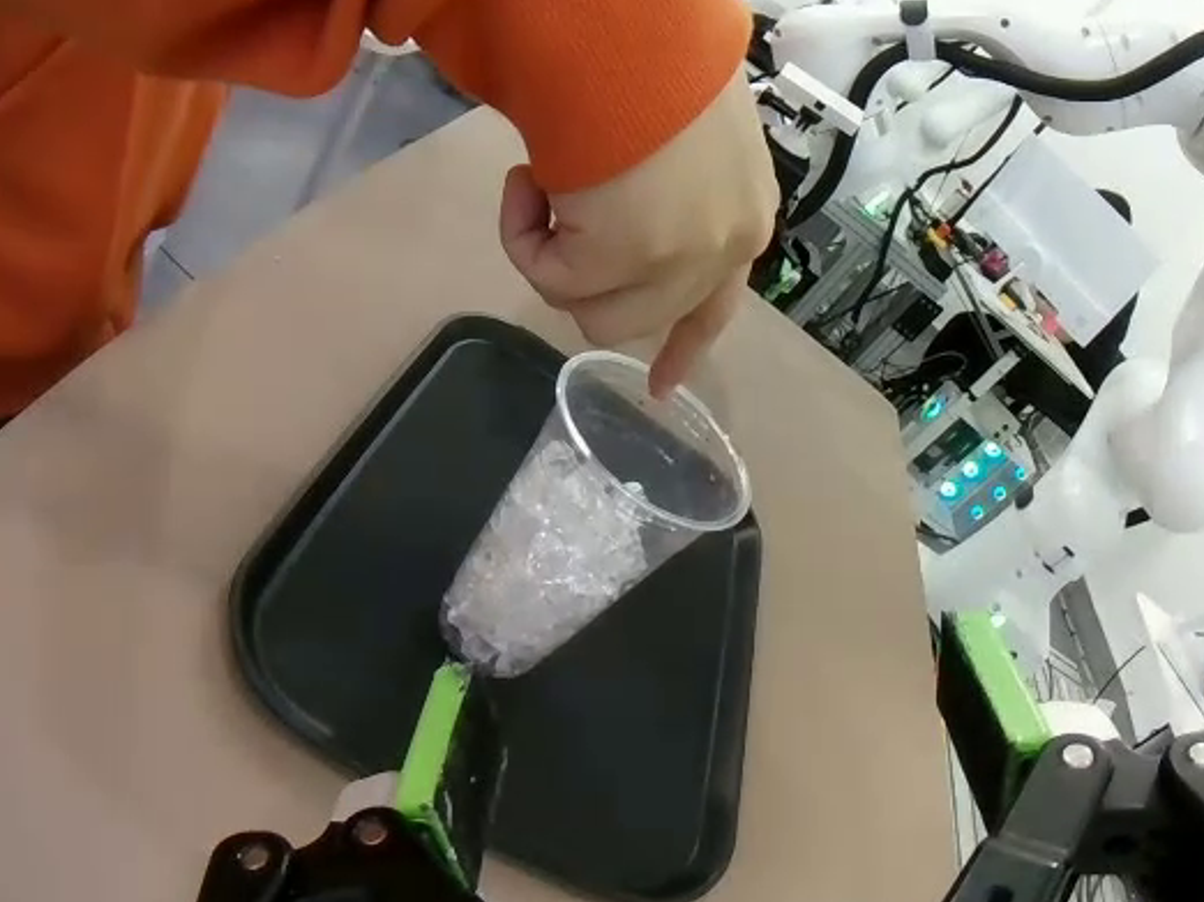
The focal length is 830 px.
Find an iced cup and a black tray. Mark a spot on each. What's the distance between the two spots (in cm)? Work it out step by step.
Iced cup: pixel (587, 536), depth ≈ 31.6 cm
Black tray: pixel (623, 730), depth ≈ 41.5 cm
Difference in the image plane ≈ 11.6 cm
Depth difference = 41.5 − 31.6 = 9.9 cm
Total distance = √(difference in the image plane² + depth difference²) = √(11.6² + 9.9²) = 15.3 cm
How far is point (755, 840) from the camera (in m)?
0.42
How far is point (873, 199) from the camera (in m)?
2.48
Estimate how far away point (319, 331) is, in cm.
45.3
